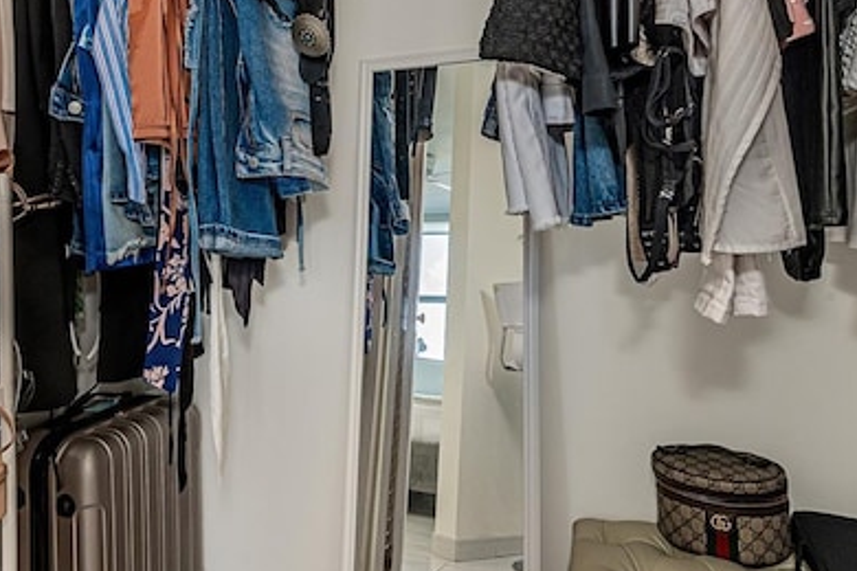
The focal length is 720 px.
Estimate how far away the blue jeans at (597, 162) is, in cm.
113.5
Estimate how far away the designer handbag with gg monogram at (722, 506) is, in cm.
132.3
